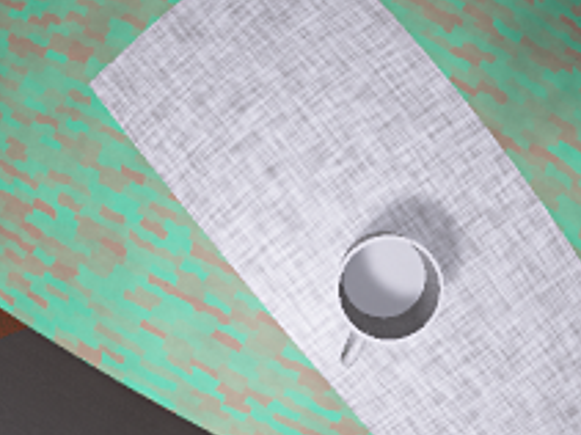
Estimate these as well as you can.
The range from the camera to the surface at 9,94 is 53 centimeters.
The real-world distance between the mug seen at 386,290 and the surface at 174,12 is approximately 34 centimeters.
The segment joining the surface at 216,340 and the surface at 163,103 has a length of 23 centimeters.
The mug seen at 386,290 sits 48 centimeters from the camera.
